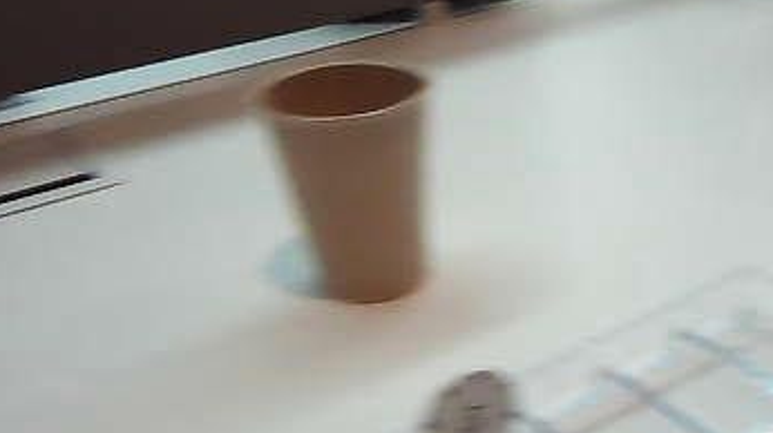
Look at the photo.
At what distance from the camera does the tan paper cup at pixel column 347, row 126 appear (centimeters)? The tan paper cup at pixel column 347, row 126 sits about 39.8 cm away.
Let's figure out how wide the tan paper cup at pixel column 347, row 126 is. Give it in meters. Around 0.055 m, I'd say.
